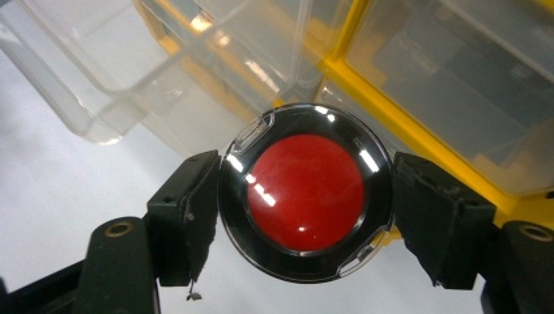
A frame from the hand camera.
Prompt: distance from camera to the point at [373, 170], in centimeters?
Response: Roughly 8.8 cm.

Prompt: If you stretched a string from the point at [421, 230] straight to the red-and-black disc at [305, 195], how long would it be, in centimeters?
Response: Roughly 3.4 cm.

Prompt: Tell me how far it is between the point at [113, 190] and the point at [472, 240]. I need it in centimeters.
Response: Roughly 37.0 cm.

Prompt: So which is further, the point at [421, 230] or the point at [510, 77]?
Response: The point at [510, 77].

